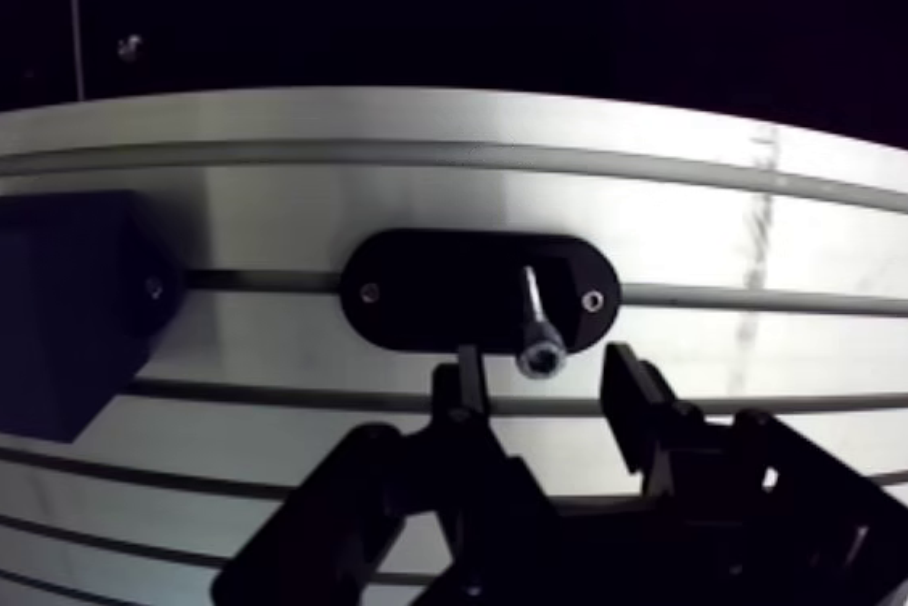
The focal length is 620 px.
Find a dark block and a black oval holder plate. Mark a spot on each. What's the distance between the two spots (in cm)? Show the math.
Dark block: pixel (50, 281), depth ≈ 16.8 cm
Black oval holder plate: pixel (430, 287), depth ≈ 22.3 cm
Gap across the image ≈ 12.0 cm
Depth gap = 22.3 - 16.8 = 5.5 cm
Distance = √(gap across the image² + depth gap²) = √(12.0² + 5.5²) = 13.2 cm
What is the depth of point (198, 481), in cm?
27.2
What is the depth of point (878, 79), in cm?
20.4
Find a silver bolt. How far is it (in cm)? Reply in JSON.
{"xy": [591, 297], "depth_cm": 22.5}
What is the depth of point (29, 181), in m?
0.222
